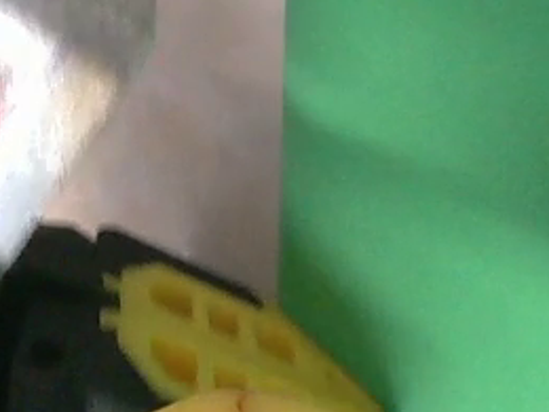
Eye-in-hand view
**Question:** what depth is the point at (345, 159) at
Tell me briefly.
**Answer:** Roughly 159 mm.

**Question:** what depth is the point at (77, 383) at
Tell me briefly.
**Answer:** Roughly 134 mm.

**Question:** what depth is the point at (193, 146) at
Tell me briefly.
**Answer:** Roughly 204 mm.

**Question:** what depth is the point at (11, 91) at
Tell me briefly.
**Answer:** Roughly 102 mm.

**Question:** what depth is the point at (169, 129) at
Tell me briefly.
**Answer:** Roughly 208 mm.

**Question:** what depth is the point at (398, 368) at
Tell me briefly.
**Answer:** Roughly 165 mm.

**Question:** I need the actual distance from the point at (77, 383) to the point at (345, 159), not the on-screen one. Tell me briefly.
**Answer:** That's roughly 63 mm.

